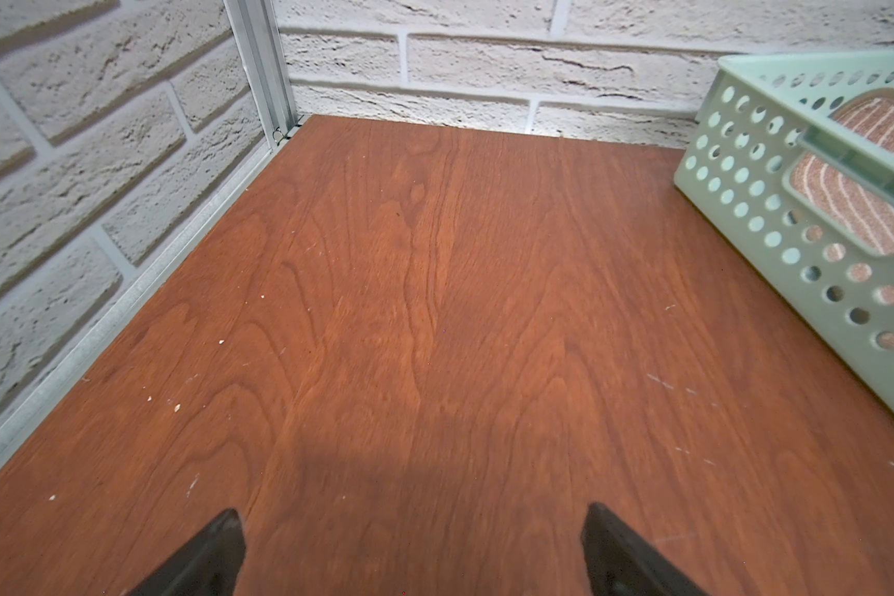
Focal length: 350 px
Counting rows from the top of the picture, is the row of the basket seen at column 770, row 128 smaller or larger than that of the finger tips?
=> Smaller.
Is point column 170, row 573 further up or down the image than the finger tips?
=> Down.
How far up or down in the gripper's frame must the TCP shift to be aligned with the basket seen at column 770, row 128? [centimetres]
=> Up by 8.9 centimeters.
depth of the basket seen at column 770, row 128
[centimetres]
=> Roughly 22.3 centimeters.
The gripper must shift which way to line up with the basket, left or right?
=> Right.
